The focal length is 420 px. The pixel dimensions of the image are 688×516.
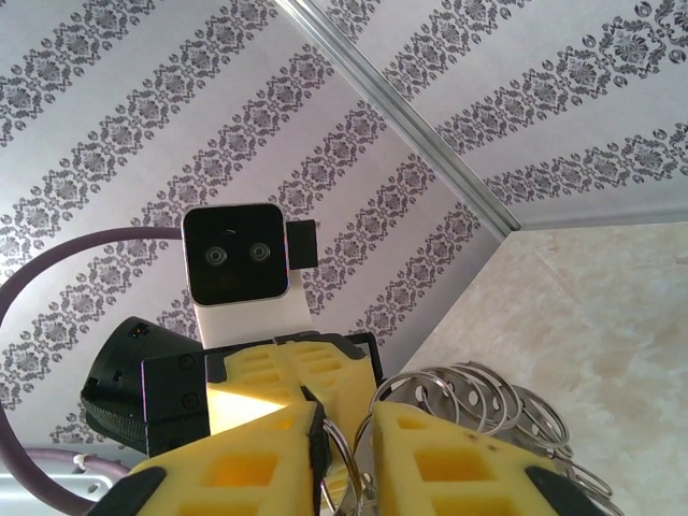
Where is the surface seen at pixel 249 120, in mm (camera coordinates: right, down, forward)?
(-162, -243, 723)

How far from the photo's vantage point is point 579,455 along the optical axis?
38.5cm

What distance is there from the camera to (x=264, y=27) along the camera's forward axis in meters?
0.722

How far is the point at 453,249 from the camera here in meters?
0.829

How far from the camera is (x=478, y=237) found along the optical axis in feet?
2.766

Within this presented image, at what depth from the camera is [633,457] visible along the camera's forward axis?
348mm

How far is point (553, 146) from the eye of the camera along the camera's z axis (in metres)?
0.597

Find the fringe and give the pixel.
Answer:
(473, 392)

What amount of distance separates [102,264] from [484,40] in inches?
25.57

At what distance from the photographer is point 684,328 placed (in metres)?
0.394

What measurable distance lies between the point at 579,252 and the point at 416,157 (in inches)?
13.43

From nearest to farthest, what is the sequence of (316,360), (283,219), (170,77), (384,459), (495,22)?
(384,459) → (316,360) → (283,219) → (495,22) → (170,77)

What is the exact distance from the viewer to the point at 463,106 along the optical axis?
0.666 metres

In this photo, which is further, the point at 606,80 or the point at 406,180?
the point at 406,180

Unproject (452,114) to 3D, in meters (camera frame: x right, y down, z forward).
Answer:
(0.179, -0.246, 0.700)

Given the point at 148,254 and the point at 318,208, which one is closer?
the point at 148,254

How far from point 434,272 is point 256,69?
1.605 feet

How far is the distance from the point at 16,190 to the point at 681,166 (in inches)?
35.37
